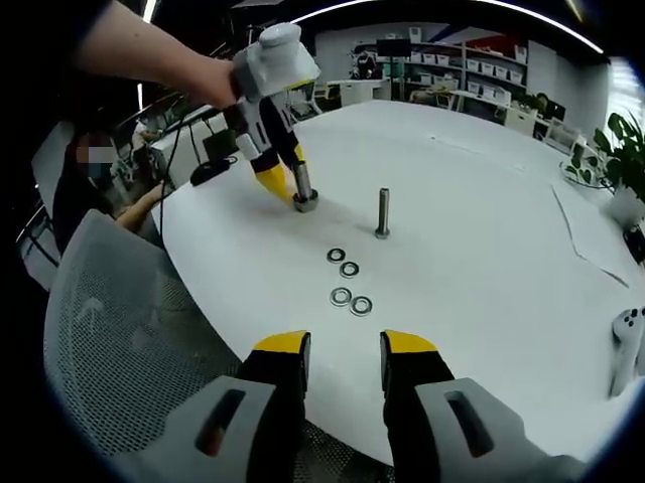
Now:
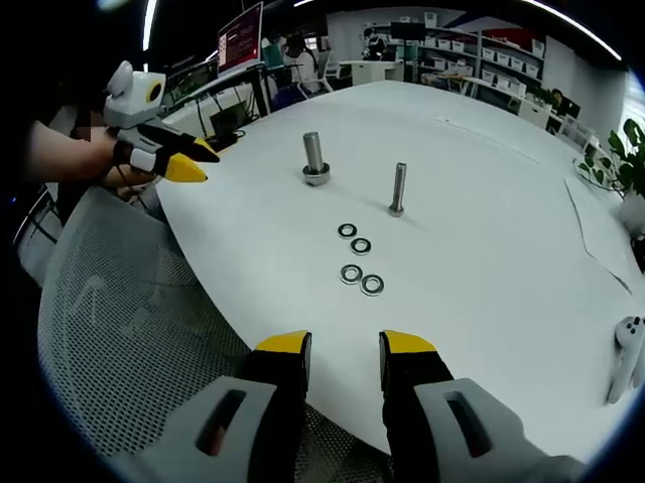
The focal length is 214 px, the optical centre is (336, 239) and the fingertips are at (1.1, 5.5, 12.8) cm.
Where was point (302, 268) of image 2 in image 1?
[294, 292]
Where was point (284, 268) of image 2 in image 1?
[277, 293]
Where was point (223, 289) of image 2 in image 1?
[219, 313]
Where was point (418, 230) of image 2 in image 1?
[405, 249]
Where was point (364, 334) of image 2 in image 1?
[358, 351]
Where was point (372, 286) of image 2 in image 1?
[361, 307]
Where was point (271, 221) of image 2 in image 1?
[263, 248]
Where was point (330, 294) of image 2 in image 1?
[320, 316]
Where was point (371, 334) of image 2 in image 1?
[366, 349]
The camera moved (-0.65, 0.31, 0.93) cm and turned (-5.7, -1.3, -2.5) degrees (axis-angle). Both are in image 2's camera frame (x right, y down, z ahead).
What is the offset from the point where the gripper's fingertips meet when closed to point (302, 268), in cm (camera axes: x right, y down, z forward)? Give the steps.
In image 1: (294, 292)
Lens distortion: small
Without the rotation = (294, 292) rotated by (5.7, 1.3, 2.5) degrees = (298, 268)
Shift in x = 298 - 302 = -4 px, too small to triangulate
Estimated depth ≈ 19.5 cm
Right of the camera = (x - centre x) × depth / focal length = (302 - 336) × 19.5 / 214 = -3.1 cm
Down from the camera = (y - centre y) × depth / focal length = (268 - 239) × 19.5 / 214 = 2.6 cm
Offset = (right, down, depth) - fingertips = (-3.1, 2.6, 19.5) - (1.1, 5.5, 12.8) = (-4.2, -2.9, 6.7) cm
Between the fingers? no
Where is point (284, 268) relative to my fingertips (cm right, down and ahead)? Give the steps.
In image 1: (277, 293)
Lens distortion: small
Without the rotation = (277, 293) rotated by (5.7, 1.3, 2.5) degrees = (281, 268)
Shift in x = 281 - 284 = -3 px, too small to triangulate
Estimated depth ≈ 19.7 cm
Right of the camera = (x - centre x) × depth / focal length = (284 - 336) × 19.7 / 214 = -4.8 cm
Down from the camera = (y - centre y) × depth / focal length = (268 - 239) × 19.7 / 214 = 2.7 cm
Offset = (right, down, depth) - fingertips = (-4.8, 2.7, 19.7) - (1.1, 5.5, 12.8) = (-5.9, -2.8, 6.9) cm
Between the fingers? no
